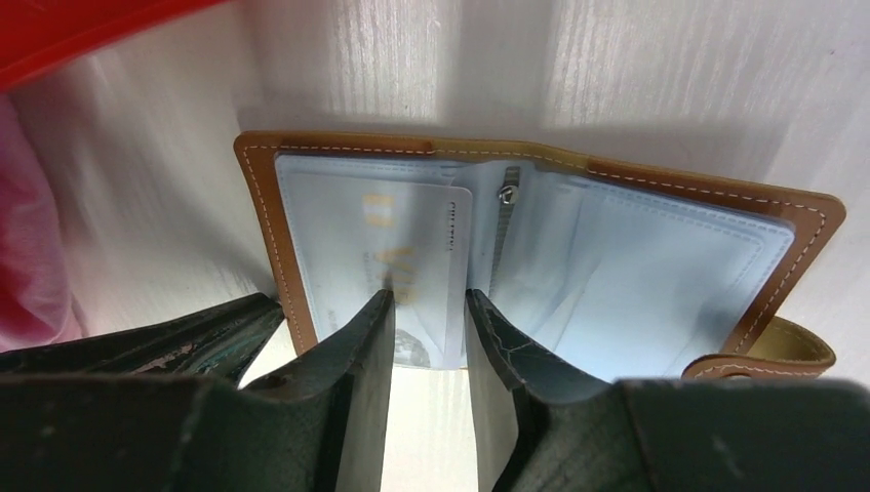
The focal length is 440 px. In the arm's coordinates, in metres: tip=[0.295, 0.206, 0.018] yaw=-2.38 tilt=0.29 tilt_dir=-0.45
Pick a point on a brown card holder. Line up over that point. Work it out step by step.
Brown card holder: at (772, 349)
Going straight down, the gripper lands at: (428, 295)
Offset right in the image ~ 0.103 m
Offset up in the image ~ 0.001 m
Image right, in the arm's axes = (cos(yaw), sin(yaw)) = (cos(-2.38), sin(-2.38)) = (-0.724, -0.690)
Image up, in the arm's axes = (-sin(yaw), cos(yaw)) = (0.690, -0.724)
Move = offset right * image right + offset up * image up = 0.103 * (-0.724, -0.690) + 0.001 * (0.690, -0.724) = (-0.074, -0.072) m
Target = tip + move = (0.295, 0.206) + (-0.074, -0.072) = (0.221, 0.134) m
Distance to move = sqrt((-0.074)**2 + (-0.072)**2) = 0.103 m
Lined up to begin with (within 0.02 m)? 0.103 >= 0.02, so no
